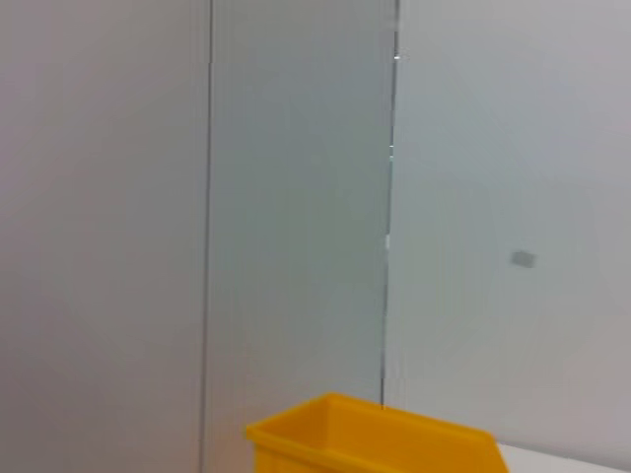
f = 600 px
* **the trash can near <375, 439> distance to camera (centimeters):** 62.3
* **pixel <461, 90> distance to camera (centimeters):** 86.1
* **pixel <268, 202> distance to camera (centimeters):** 66.4
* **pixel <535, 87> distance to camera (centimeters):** 81.2
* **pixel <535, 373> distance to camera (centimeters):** 83.3
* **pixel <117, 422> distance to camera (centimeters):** 50.9
